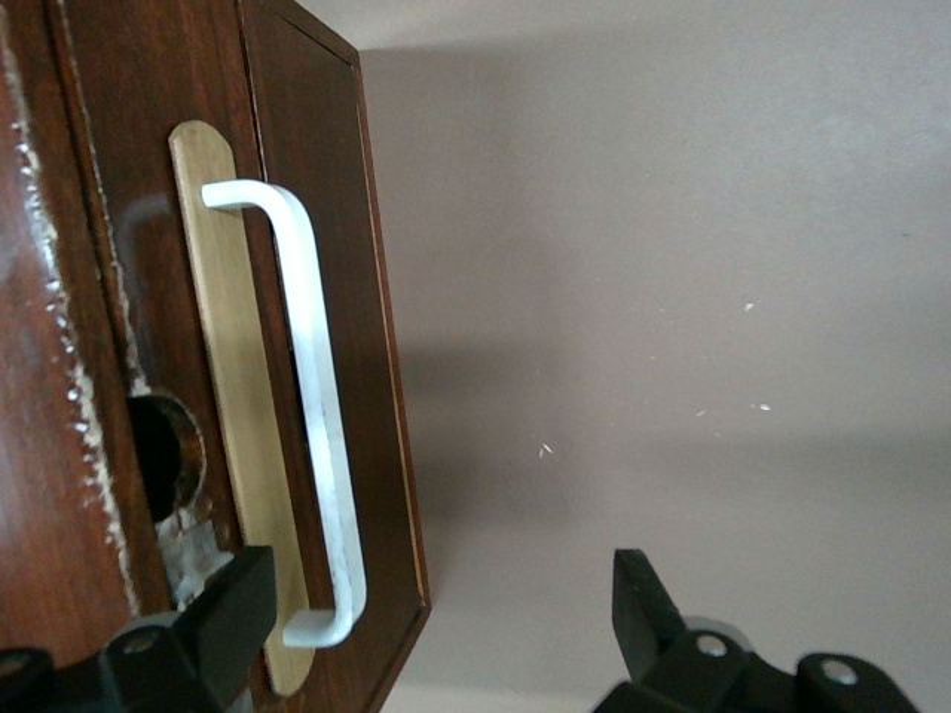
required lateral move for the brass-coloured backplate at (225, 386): Left.
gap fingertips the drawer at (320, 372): 7.9 centimetres.
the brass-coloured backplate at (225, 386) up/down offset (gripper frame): Up: 5.2 centimetres.
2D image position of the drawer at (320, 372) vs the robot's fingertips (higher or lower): Higher.
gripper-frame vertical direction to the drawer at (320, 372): Up.
